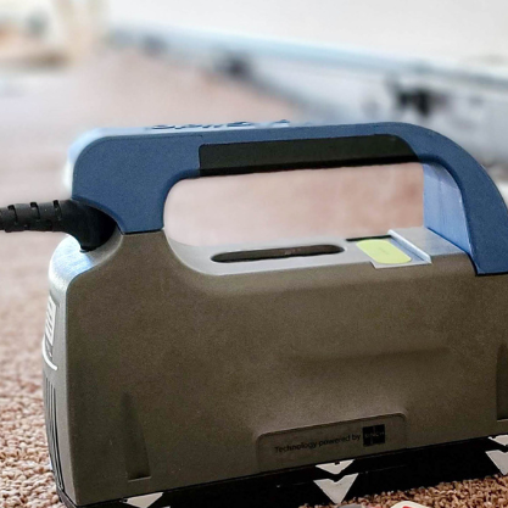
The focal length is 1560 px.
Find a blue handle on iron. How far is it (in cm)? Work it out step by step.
Location: (278, 148)
Edges: (70, 155), (501, 199)
Span in the image = √((501 - 70)² + (199 - 155)²) = 433 px
Actual span ≈ 18.2 cm
Distance from the camera = focal length × actual span / span in the image = 1560 × 18.2 / 433 = 65.6 cm
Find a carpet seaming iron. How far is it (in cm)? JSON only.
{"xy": [284, 339], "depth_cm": 65.2}
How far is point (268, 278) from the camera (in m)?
0.651
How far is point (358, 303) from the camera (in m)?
0.661
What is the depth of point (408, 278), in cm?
66.8
